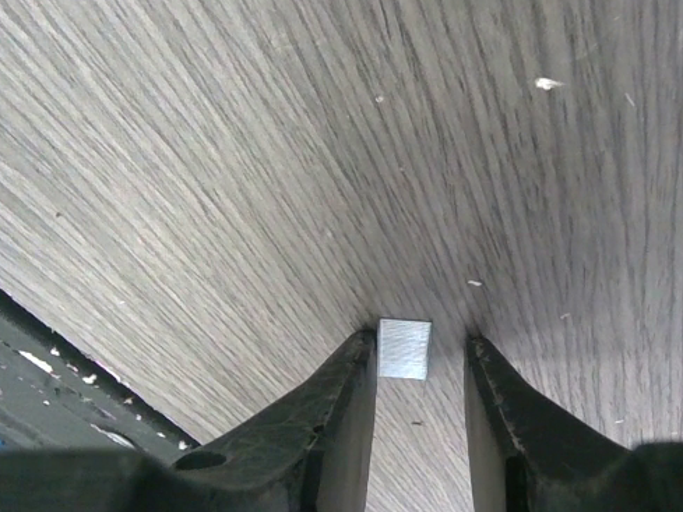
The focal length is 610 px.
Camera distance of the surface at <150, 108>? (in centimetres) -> About 10.5 centimetres.
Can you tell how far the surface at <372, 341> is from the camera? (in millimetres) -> About 136 millimetres.
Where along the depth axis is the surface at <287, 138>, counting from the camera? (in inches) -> About 4.2 inches.
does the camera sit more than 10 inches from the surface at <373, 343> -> Nope.
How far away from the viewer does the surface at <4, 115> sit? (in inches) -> About 4.4 inches.
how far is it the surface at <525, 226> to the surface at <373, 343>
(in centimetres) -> About 4.4 centimetres.
